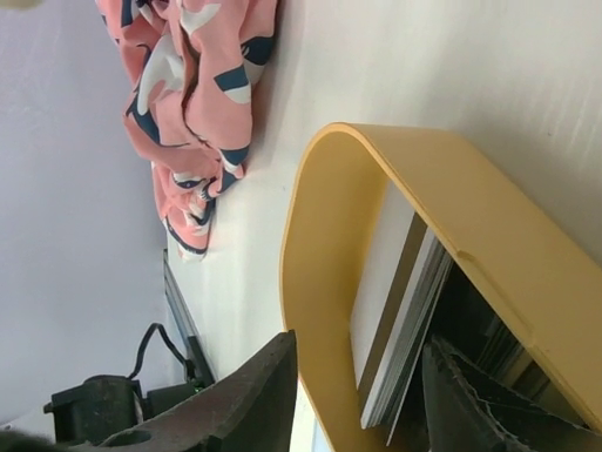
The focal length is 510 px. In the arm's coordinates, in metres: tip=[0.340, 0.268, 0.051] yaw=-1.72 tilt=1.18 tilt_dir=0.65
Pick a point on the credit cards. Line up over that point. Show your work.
Credit cards: at (392, 294)
Going straight down, the gripper lands at: (406, 332)
Gap right in the picture ≈ -0.007 m
Gap up in the picture ≈ 0.011 m
Picture right, in the arm's axes = (cos(yaw), sin(yaw)) = (cos(-1.72), sin(-1.72)) = (-0.149, -0.989)
Picture up, in the arm's axes = (-sin(yaw), cos(yaw)) = (0.989, -0.149)
Move = gap right × picture right + gap up × picture up = -0.007 × (-0.149, -0.989) + 0.011 × (0.989, -0.149) = (0.012, 0.005) m
New position = tip + move = (0.340, 0.268) + (0.012, 0.005) = (0.352, 0.273) m
Length of the move = √(0.012² + 0.005²) = 0.013 m
Lined up to begin with (within 0.02 m)? 0.013 < 0.02, so yes
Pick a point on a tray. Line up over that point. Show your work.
Tray: at (573, 317)
Going straight down, the gripper lands at: (406, 332)
Gap right in the picture ≈ 0.062 m
Gap up in the picture ≈ 0.019 m
Picture right, in the arm's axes = (cos(yaw), sin(yaw)) = (cos(-1.72), sin(-1.72)) = (-0.149, -0.989)
Picture up, in the arm's axes = (-sin(yaw), cos(yaw)) = (0.989, -0.149)
Move = gap right × picture right + gap up × picture up = 0.062 × (-0.149, -0.989) + 0.019 × (0.989, -0.149) = (0.010, -0.064) m
New position = tip + move = (0.340, 0.268) + (0.010, -0.064) = (0.350, 0.204) m
Length of the move = √(0.010² + (-0.064)²) = 0.065 m
Lined up to begin with (within 0.02 m)? 0.065 ≥ 0.02, so no
